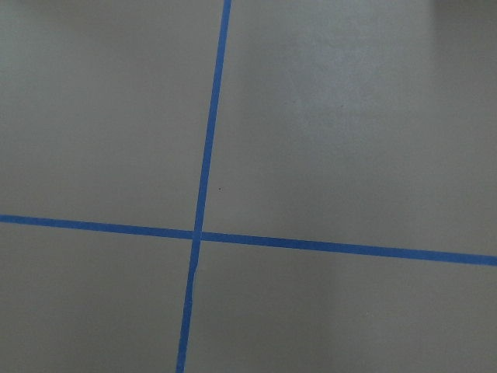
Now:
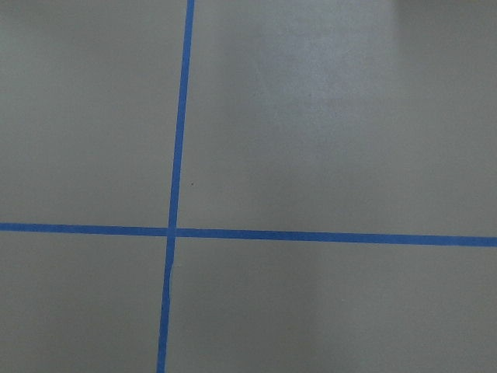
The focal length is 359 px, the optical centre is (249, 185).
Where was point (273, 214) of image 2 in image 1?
[299, 224]
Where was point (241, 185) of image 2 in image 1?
[269, 192]
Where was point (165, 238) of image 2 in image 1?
[190, 241]
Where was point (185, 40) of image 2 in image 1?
[220, 46]
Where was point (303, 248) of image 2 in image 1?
[328, 259]
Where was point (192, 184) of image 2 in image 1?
[219, 189]
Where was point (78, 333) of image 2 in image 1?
[101, 330]
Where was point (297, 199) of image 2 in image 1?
[324, 209]
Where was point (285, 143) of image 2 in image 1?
[314, 153]
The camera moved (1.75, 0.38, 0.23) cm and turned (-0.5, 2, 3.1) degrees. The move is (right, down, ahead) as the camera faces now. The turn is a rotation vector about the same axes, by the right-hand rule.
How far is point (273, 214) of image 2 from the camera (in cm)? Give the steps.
In image 1: (299, 224)
Lens distortion: small
Without the rotation = (299, 224) rotated by (0.5, -2, -3.1) degrees = (288, 218)
Disparity in x = 288 - 273 = 15 px
Pixels from centre = 288 - 249 = 39 px
Depth = (focal length * move right - pixels from centre * move ahead) / disparity = (359 * 1.75 - 39 * 0.23) / 15 = (628.25 - 8.97) / 15 = 619.28 / 15 = 41.3 cm
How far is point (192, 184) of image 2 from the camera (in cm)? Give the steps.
In image 1: (219, 189)
Lens distortion: small
Without the rotation = (219, 189) rotated by (0.5, -2, -3.1) degrees = (207, 188)
Disparity in x = 207 - 192 = 15 px
Pixels from centre = 207 - 249 = -42 px
Depth = (focal length * move right - pixels from centre * move ahead) / disparity = (359 * 1.75 - (-42) * 0.23) / 15 = (628.25 - (-9.66)) / 15 = 637.91 / 15 = 42.5 cm
